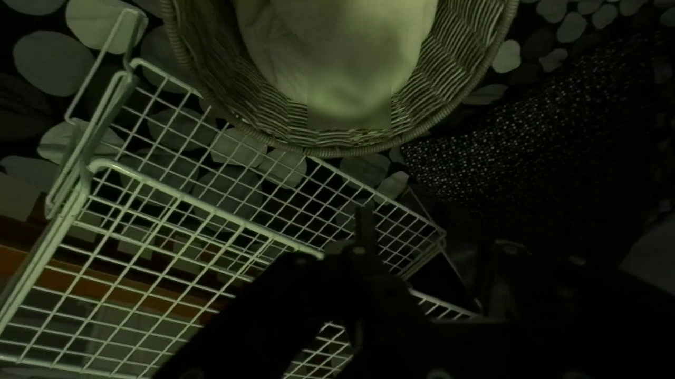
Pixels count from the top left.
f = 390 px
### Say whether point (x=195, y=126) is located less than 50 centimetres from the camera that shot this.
no

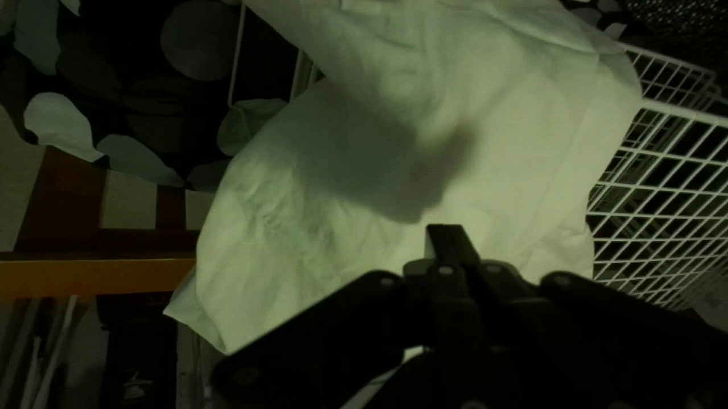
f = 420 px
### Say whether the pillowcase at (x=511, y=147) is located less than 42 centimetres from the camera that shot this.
yes

